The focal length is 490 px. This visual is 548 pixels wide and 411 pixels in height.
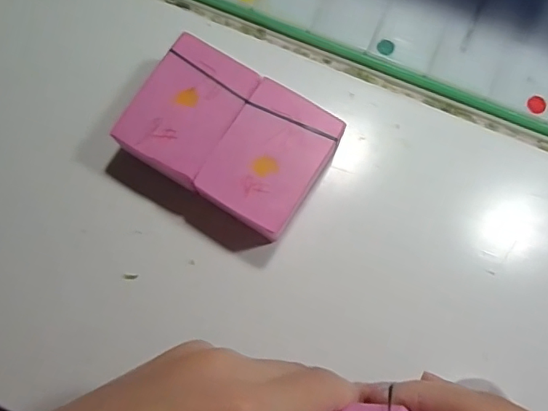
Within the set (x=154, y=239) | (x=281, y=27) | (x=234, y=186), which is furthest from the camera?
(x=281, y=27)

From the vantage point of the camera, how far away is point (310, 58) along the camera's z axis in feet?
1.013

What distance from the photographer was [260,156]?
0.849ft

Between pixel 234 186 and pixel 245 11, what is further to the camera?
pixel 245 11

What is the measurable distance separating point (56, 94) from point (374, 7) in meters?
0.202

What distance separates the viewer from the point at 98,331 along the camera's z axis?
0.270 meters

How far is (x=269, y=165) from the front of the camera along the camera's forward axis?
258mm

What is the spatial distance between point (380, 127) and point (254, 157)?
3.45 inches

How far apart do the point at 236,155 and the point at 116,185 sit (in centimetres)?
8.1

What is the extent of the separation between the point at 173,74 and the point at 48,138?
9.1 centimetres

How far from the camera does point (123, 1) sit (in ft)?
1.024

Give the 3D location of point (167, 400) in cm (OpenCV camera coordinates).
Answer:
(-3.5, 6.4, 16.1)

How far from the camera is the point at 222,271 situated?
0.275m

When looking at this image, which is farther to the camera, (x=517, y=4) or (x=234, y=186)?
(x=517, y=4)

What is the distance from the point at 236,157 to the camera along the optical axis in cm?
25.9

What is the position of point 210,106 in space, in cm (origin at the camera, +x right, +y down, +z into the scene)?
(-3.4, -5.3, 26.6)

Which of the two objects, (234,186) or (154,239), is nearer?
(234,186)

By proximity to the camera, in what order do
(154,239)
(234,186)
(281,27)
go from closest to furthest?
(234,186) < (154,239) < (281,27)

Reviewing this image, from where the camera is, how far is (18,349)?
0.898ft

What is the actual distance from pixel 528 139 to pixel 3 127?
0.318 meters

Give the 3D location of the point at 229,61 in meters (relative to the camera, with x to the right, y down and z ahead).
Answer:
(-0.025, -0.080, 0.274)

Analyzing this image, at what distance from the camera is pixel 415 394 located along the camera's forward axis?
7.10 inches

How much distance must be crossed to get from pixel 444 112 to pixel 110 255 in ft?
0.714
